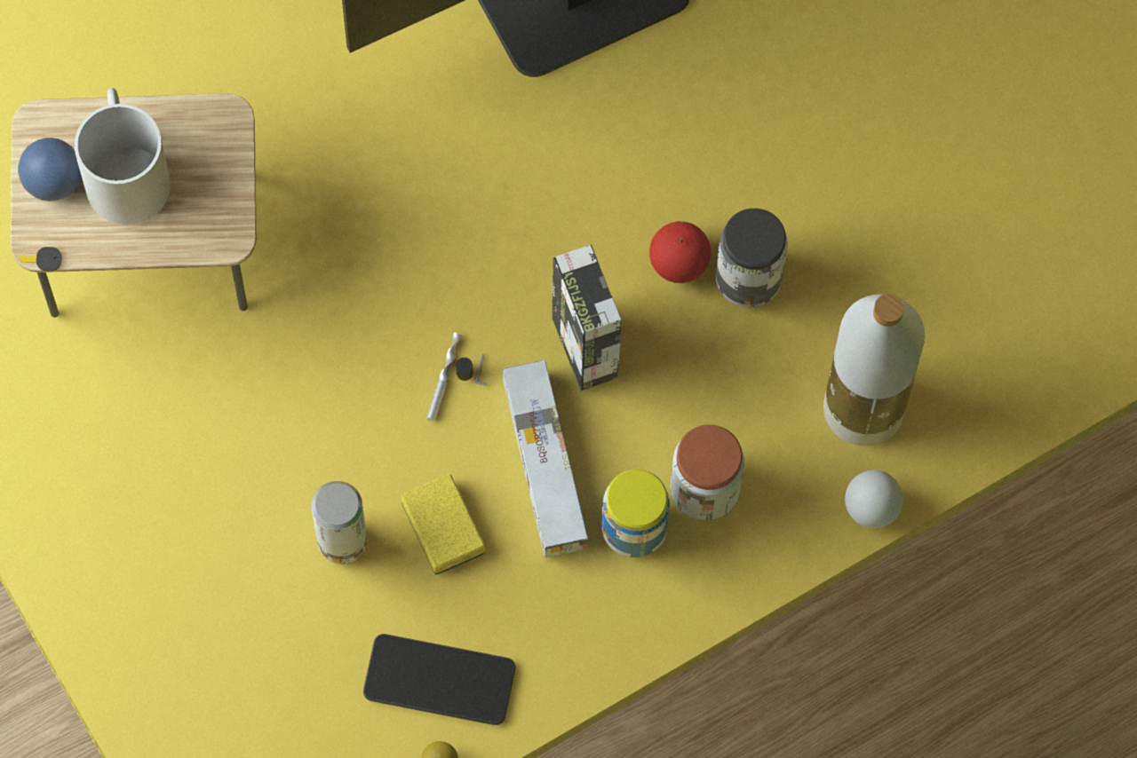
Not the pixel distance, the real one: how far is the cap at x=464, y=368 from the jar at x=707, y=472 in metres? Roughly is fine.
0.3 metres

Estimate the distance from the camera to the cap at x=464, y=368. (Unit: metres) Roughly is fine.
4.2 metres

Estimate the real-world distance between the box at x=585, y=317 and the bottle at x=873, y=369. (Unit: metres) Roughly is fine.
0.3 metres

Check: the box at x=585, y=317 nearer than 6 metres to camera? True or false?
true

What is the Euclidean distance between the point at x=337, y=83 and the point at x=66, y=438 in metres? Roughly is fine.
0.5 metres

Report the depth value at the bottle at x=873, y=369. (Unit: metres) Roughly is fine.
4.0 metres

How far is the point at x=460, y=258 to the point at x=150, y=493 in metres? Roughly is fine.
0.4 metres

